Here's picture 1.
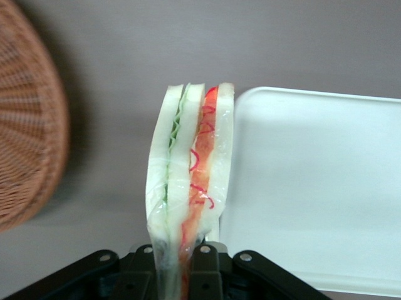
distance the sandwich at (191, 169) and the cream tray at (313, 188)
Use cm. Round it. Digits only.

22

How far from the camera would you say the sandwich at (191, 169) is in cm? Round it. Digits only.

14

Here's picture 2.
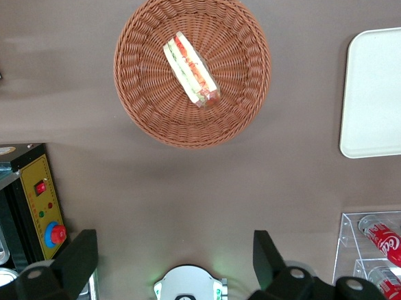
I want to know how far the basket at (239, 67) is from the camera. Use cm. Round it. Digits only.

53

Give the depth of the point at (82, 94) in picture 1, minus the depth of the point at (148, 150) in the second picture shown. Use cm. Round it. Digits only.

-33

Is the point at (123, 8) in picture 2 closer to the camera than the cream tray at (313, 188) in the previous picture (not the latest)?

Nope.

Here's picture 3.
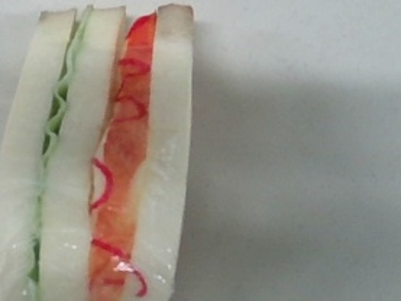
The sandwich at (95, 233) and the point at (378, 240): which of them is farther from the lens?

point at (378, 240)

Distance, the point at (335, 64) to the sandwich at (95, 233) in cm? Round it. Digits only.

12

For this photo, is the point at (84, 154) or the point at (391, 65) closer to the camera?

point at (84, 154)

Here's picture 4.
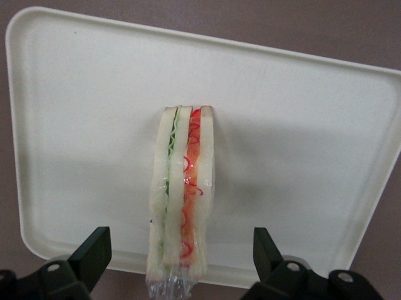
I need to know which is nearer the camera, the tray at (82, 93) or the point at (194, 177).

point at (194, 177)

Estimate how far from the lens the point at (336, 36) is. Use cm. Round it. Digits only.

22

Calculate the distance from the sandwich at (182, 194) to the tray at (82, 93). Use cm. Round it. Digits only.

15

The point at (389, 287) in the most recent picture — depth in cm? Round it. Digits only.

30

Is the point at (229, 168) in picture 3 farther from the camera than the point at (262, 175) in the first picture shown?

Nope.

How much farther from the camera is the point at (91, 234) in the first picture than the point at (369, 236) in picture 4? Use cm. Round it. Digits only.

5

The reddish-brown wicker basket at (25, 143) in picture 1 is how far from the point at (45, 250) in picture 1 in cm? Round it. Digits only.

16

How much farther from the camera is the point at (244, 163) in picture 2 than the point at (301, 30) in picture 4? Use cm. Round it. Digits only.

40

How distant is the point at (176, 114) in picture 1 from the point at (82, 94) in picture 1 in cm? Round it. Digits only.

17

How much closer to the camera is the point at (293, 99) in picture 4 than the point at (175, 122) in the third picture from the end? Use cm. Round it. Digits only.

33

